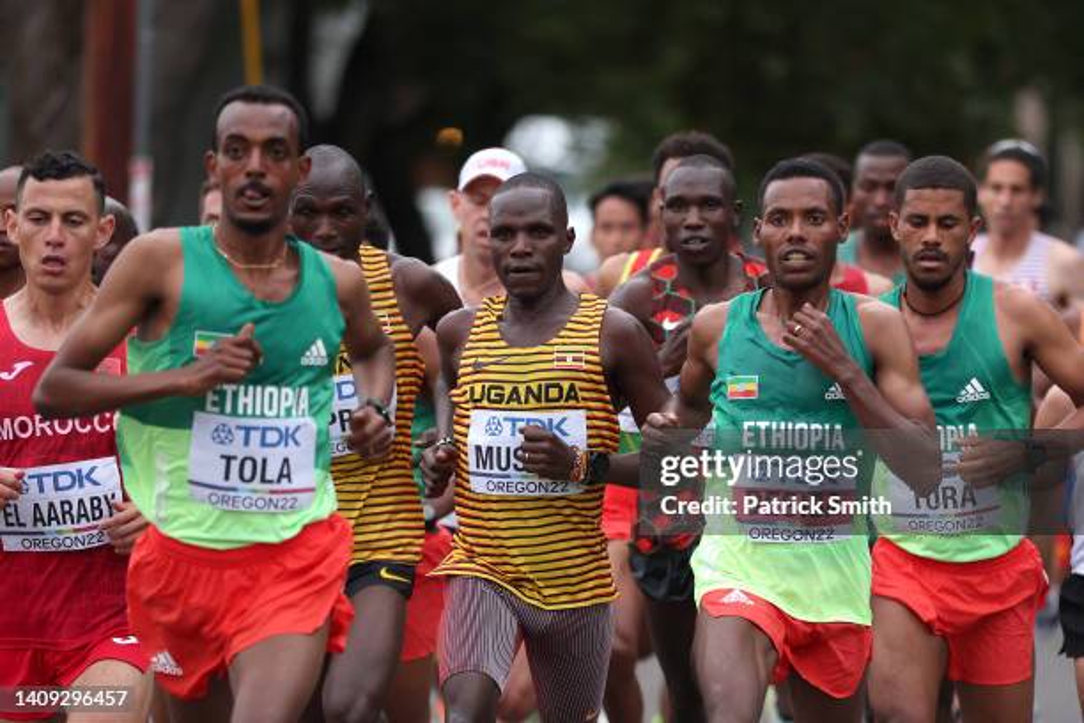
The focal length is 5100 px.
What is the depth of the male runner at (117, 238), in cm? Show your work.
Endpoints: (116, 199), (99, 284)
Physical span ~ 35.5 cm
Span in pixels = sqrt((116 - 99)**2 + (284 - 199)**2) = 87 px
Depth = focal length * physical span / span in pixels = 5100 * 35.5 / 87 = 2081.0 cm
